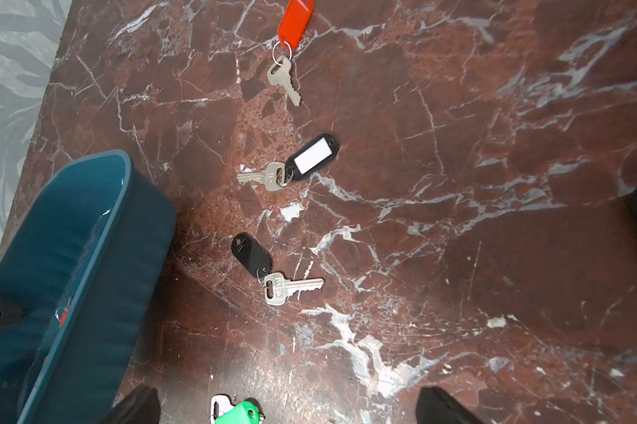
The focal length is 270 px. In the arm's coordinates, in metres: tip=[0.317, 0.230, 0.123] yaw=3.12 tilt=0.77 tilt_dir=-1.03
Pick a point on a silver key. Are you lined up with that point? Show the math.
Silver key: pixel (278, 287)
Going straight down, the gripper lands at: (361, 342)
Offset right in the image ≈ -0.067 m
Offset up in the image ≈ 0.038 m
Image right, in the arm's axes = (cos(yaw), sin(yaw)) = (cos(3.12), sin(3.12)) = (-1.000, 0.022)
Image up, in the arm's axes = (-sin(yaw), cos(yaw)) = (-0.022, -1.000)
Move = offset right × image right + offset up × image up = -0.067 × (-1.000, 0.022) + 0.038 × (-0.022, -1.000) = (0.066, -0.039) m
Goal = tip + move = (0.317, 0.230) + (0.066, -0.039) = (0.383, 0.191) m
Length of the move = √(0.066² + (-0.039)²) = 0.077 m
Lined up (within 0.02 m)? 0.077 ≥ 0.02, so no
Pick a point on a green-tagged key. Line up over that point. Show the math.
Green-tagged key: pixel (237, 420)
Going straight down, the gripper lands at: (361, 342)
Offset right in the image ≈ -0.103 m
Offset up in the image ≈ -0.065 m
Image right, in the arm's axes = (cos(yaw), sin(yaw)) = (cos(3.12), sin(3.12)) = (-1.000, 0.022)
Image up, in the arm's axes = (-sin(yaw), cos(yaw)) = (-0.022, -1.000)
Move = offset right × image right + offset up × image up = -0.103 × (-1.000, 0.022) + (-0.065) × (-0.022, -1.000) = (0.104, 0.063) m
Goal = tip + move = (0.317, 0.230) + (0.104, 0.063) = (0.421, 0.293) m
Length of the move = √(0.104² + 0.063²) = 0.122 m
Lined up before the move (within 0.02 m)? 0.122 ≥ 0.02, so no
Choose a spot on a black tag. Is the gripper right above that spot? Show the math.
Black tag: pixel (318, 152)
Going straight down, the gripper lands at: (361, 342)
Offset right in the image ≈ -0.028 m
Offset up in the image ≈ 0.139 m
Image right, in the arm's axes = (cos(yaw), sin(yaw)) = (cos(3.12), sin(3.12)) = (-1.000, 0.022)
Image up, in the arm's axes = (-sin(yaw), cos(yaw)) = (-0.022, -1.000)
Move = offset right × image right + offset up × image up = -0.028 × (-1.000, 0.022) + 0.139 × (-0.022, -1.000) = (0.025, -0.140) m
Goal = tip + move = (0.317, 0.230) + (0.025, -0.140) = (0.342, 0.090) m
Length of the move = √(0.025² + (-0.140)²) = 0.142 m
Lined up (within 0.02 m)? 0.142 ≥ 0.02, so no
